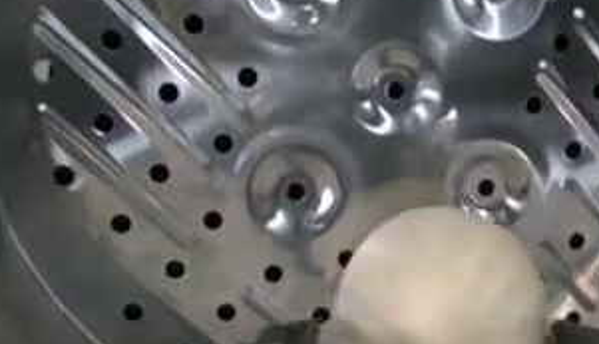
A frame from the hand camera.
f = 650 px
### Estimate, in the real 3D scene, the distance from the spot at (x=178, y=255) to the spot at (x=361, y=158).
Approx. 7.6 cm.

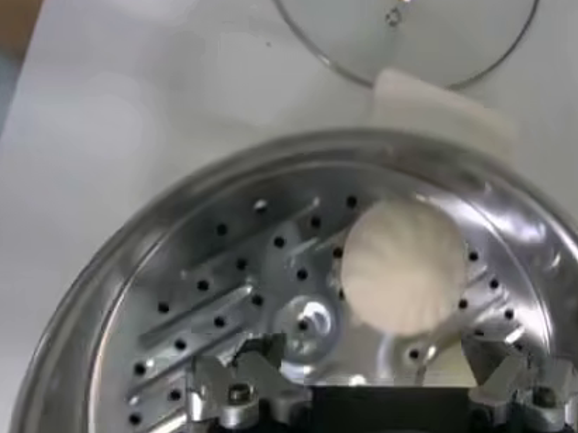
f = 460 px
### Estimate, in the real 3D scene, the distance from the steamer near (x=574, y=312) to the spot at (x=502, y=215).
Approx. 6.7 cm.

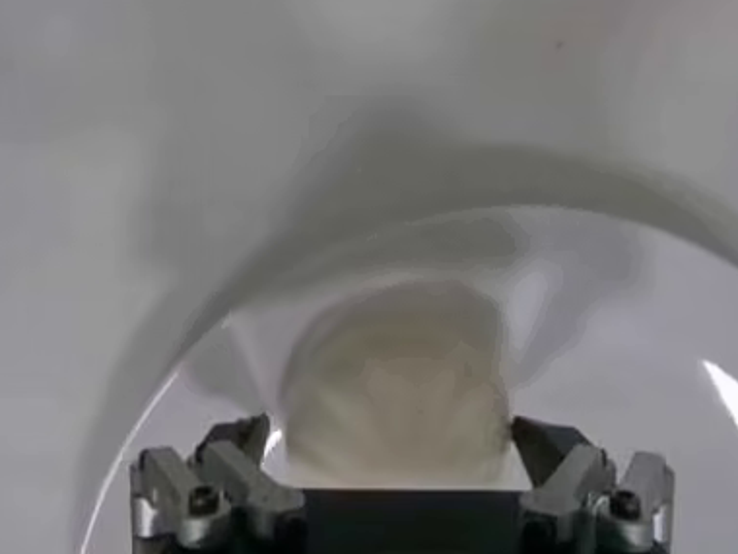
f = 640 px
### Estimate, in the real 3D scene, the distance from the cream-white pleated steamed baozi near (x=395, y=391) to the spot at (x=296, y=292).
Approx. 5.0 cm.

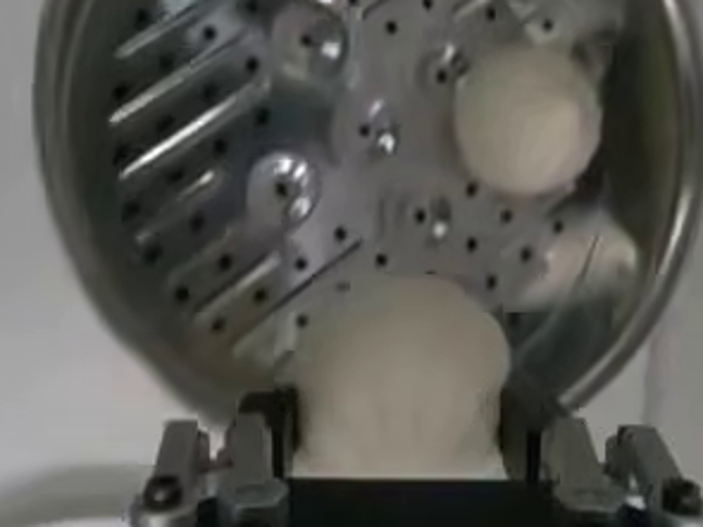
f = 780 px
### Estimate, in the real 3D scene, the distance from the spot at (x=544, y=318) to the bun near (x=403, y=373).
Approx. 21.1 cm.

